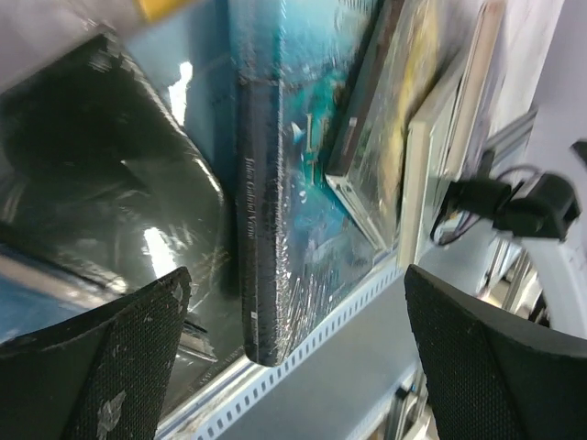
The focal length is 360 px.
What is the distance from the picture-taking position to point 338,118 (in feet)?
0.649

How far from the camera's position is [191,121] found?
0.177m

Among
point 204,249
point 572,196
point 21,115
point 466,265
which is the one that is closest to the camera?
point 21,115

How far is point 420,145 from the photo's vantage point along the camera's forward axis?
10.24 inches

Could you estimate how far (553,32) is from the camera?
603 mm

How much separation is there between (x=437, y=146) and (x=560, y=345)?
0.244m

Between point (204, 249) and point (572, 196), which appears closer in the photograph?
point (204, 249)

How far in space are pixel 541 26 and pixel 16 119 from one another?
682 mm

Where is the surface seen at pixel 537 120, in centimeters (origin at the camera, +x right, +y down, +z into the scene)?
(47.8, -20.2, 71.0)

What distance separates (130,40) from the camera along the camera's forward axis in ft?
0.484

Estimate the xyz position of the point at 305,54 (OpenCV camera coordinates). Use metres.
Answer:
(0.003, -0.077, 0.165)

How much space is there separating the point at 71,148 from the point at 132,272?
0.227ft

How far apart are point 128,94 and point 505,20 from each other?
1.182 feet

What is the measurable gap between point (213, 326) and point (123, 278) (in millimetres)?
79

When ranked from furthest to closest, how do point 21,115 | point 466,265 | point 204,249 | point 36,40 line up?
point 466,265, point 204,249, point 36,40, point 21,115

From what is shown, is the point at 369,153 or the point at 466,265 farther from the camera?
the point at 466,265

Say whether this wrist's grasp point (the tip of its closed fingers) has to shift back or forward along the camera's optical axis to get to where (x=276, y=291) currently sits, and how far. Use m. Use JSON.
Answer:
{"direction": "forward", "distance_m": 0.044}

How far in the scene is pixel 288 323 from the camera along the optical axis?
0.211 meters

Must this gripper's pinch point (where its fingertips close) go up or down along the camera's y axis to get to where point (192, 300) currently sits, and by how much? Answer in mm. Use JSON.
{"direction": "down", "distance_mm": 29}

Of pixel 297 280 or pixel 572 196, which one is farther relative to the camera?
pixel 572 196

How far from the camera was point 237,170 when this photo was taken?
0.177 meters

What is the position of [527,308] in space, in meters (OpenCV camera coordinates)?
(0.877, 0.333, 1.362)

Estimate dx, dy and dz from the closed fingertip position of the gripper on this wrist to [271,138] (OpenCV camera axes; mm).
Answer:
(-11, -56, 15)

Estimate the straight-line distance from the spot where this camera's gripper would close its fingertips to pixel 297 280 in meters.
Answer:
0.060

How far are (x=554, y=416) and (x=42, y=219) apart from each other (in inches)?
6.78

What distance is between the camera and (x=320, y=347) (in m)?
0.442

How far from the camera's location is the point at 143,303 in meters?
0.101
